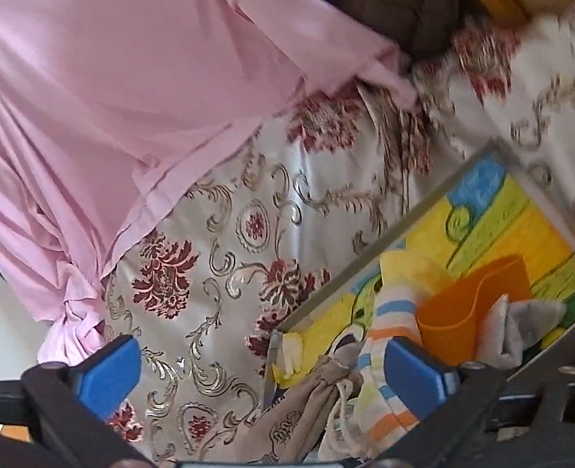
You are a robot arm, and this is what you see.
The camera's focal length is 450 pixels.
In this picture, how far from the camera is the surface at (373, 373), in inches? The camera is 10.5 in from the surface at (373, 373).
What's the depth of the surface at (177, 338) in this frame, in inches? That's 25.6 in.
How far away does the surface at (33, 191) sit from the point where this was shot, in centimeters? I'd estimate 103.4 cm.
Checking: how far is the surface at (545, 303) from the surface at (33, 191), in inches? I get 45.3 in.
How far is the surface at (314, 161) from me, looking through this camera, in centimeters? About 62.4 cm from the camera.
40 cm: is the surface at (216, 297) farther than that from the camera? Yep.
